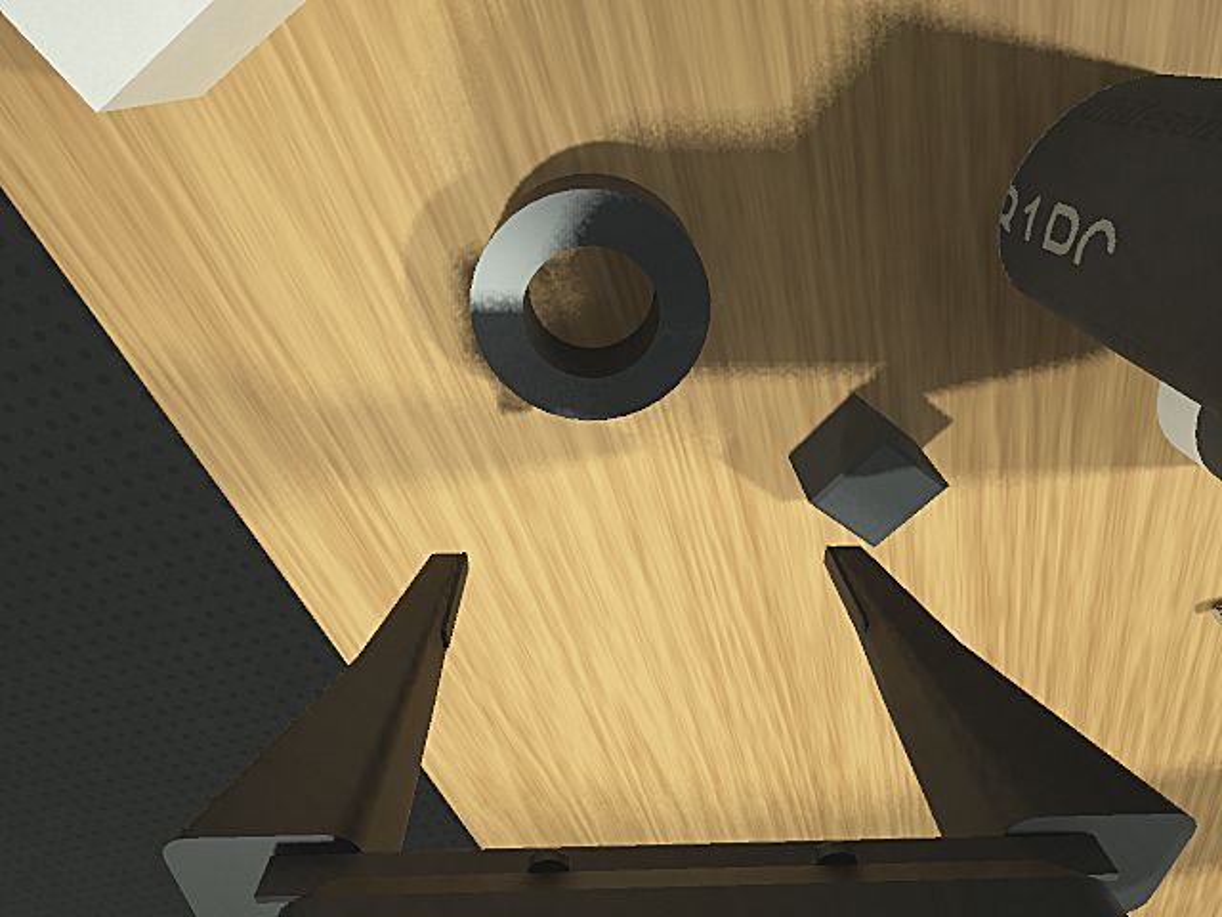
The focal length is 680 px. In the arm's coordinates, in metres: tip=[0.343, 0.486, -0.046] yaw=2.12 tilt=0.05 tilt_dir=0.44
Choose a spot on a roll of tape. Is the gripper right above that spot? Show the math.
Roll of tape: at (569, 365)
Going straight down, the gripper lands at: (636, 440)
Offset right in the picture: about -0.018 m
Offset up in the picture: about 0.030 m
Picture right, in the arm's axes = (cos(yaw), sin(yaw)) = (cos(2.12), sin(2.12)) = (-0.522, 0.853)
Picture up, in the arm's axes = (-sin(yaw), cos(yaw)) = (-0.853, -0.522)
Move = offset right * picture right + offset up * picture up = -0.018 * (-0.522, 0.853) + 0.030 * (-0.853, -0.522) = (-0.016, -0.031) m
Goal = tip + move = (0.343, 0.486) + (-0.016, -0.031) = (0.327, 0.455) m
Distance to move = sqrt((-0.016)^2 + (-0.031)^2) = 0.035 m
Lined up (within 0.02 m)? 0.035 >= 0.02, so no
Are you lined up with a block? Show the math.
Block: at (865, 472)
Going straight down, the gripper lands at: (636, 440)
Offset right in the picture: about 0.057 m
Offset up in the picture: about 0.005 m, ignoring height (the point only appears below the landing spot because of the viewpoint)
Picture right, in the arm's axes = (cos(yaw), sin(yaw)) = (cos(2.12), sin(2.12)) = (-0.522, 0.853)
Picture up, in the arm's axes = (-sin(yaw), cos(yaw)) = (-0.853, -0.522)
Move = offset right * picture right + offset up * picture up = 0.057 * (-0.522, 0.853) + 0.005 * (-0.853, -0.522) = (-0.034, 0.046) m
Goal = tip + move = (0.343, 0.486) + (-0.034, 0.046) = (0.309, 0.532) m
Distance to move = sqrt((-0.034)^2 + 0.046^2) = 0.057 m
Lined up (within 0.02 m)? 0.057 >= 0.02, so no
